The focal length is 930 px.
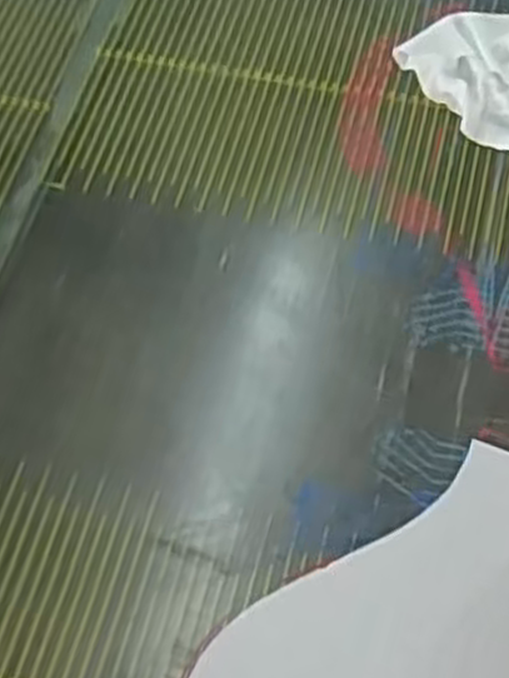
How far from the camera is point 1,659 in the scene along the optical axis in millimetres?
638

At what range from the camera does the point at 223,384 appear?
27.06 inches

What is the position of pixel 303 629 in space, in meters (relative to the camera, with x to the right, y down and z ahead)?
(0.033, 0.183, 0.618)

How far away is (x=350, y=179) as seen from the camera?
74.3 centimetres

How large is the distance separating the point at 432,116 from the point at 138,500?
38.2 centimetres

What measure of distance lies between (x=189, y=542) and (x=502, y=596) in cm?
20.8

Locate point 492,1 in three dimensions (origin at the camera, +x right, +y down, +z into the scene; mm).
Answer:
(213, -304, 797)

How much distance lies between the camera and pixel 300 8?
821mm

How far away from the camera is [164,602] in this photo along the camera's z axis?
638mm

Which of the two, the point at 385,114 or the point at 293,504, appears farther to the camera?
the point at 385,114

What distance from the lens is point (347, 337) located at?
688 millimetres

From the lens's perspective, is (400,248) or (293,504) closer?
(293,504)

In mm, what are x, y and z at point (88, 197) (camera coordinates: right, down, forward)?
(-133, -116, 769)

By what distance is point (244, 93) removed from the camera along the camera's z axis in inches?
31.15

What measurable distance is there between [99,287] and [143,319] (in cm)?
4.6

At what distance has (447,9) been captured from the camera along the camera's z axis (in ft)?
2.60

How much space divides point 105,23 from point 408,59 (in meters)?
0.28

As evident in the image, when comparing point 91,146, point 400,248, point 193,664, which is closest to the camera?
point 193,664

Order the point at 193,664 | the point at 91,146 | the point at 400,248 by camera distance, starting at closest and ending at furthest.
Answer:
the point at 193,664 → the point at 400,248 → the point at 91,146

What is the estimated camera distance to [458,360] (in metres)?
0.67

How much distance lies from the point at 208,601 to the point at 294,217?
28.7cm

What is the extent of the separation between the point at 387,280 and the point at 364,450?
13.2 cm

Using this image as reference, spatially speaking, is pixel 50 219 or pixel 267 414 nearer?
pixel 267 414
